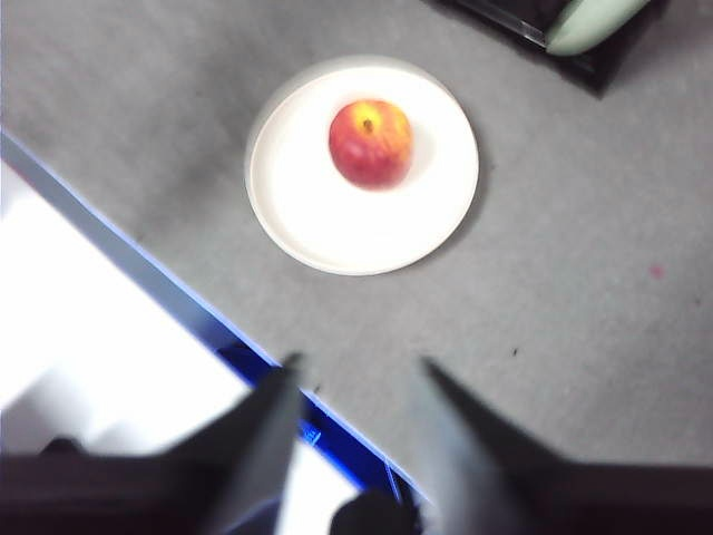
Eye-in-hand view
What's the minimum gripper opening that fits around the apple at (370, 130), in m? 0.067m.
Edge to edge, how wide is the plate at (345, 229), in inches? 8.0in.
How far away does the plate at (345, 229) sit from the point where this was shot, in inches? 17.5in.
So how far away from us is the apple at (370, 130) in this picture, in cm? 39.1cm.
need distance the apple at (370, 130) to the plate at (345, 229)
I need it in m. 0.092m.
